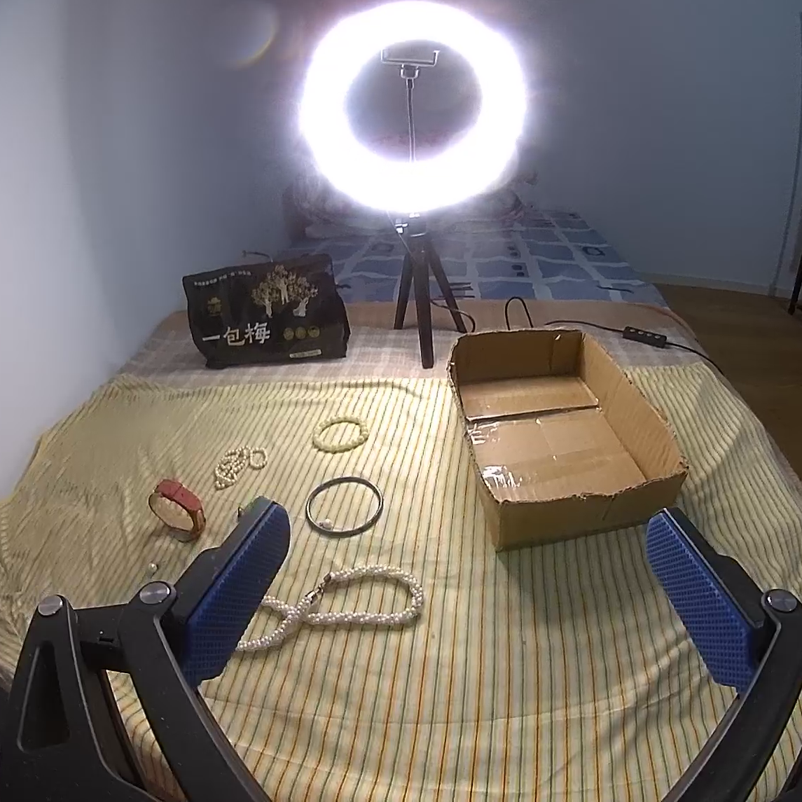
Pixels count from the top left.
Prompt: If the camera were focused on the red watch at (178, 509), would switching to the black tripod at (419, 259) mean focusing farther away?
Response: yes

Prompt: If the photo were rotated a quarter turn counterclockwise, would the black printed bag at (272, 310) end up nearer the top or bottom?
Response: bottom

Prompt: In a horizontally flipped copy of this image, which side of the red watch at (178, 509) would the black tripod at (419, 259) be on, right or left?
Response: left

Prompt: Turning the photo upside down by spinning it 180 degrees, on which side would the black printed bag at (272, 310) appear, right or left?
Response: right

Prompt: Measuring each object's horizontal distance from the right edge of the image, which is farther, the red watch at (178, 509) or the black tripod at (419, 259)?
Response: the red watch

